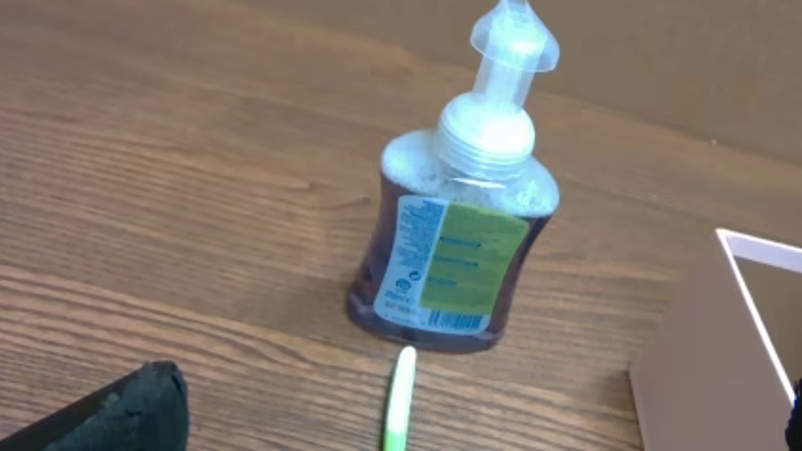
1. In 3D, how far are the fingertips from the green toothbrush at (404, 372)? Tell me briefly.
Estimated at 20.0 cm.
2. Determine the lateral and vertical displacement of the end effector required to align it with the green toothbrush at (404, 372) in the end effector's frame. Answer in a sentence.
The gripper should go 4.0 cm left and 13.3 cm down.
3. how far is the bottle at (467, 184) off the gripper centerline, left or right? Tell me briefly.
Close to 1.1 cm left.
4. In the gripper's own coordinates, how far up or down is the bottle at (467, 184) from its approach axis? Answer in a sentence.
For the arm to point straight at the bottle at (467, 184), its up/down shift in the gripper's own frame is 4.4 cm down.
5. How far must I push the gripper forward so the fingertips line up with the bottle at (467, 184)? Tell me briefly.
15.8 cm or so.
